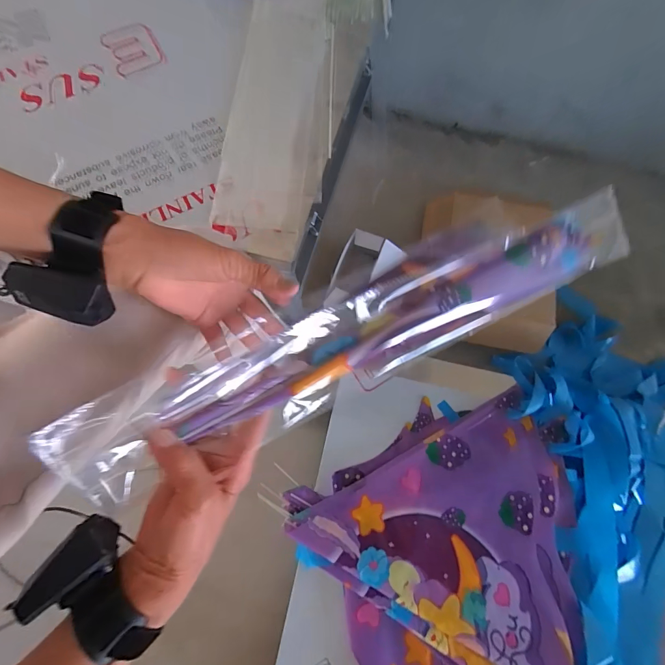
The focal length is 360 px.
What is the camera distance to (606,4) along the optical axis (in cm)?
76.0

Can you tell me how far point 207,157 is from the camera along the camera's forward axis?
48.5 cm

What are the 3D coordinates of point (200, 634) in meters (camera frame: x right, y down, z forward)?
(-0.283, 0.646, 0.778)

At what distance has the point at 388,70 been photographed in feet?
2.92

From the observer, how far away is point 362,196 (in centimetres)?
109.0

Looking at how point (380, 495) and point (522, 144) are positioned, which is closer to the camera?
point (380, 495)

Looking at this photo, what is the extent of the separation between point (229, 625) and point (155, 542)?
697mm

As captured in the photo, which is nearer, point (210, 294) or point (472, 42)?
point (210, 294)

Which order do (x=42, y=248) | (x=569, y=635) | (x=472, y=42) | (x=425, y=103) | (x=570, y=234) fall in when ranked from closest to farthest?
(x=42, y=248)
(x=570, y=234)
(x=569, y=635)
(x=472, y=42)
(x=425, y=103)

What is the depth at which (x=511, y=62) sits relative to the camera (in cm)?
88.7

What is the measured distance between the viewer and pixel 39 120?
50.4cm

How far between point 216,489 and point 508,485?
1.954 feet

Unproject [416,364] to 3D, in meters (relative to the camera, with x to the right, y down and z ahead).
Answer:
(0.177, 0.068, 0.772)

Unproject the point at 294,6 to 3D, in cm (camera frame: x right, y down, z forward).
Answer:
(-5.7, -48.9, 54.5)

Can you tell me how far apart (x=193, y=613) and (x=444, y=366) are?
2.515 ft

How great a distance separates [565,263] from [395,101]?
0.78m

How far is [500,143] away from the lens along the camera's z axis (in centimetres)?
103.6

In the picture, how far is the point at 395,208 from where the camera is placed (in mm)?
1108

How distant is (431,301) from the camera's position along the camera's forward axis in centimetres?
36.3

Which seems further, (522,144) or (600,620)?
(522,144)

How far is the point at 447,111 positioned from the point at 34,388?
1.15 meters

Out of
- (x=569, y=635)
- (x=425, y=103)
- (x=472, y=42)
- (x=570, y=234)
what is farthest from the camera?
(x=425, y=103)

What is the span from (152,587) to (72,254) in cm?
25.0
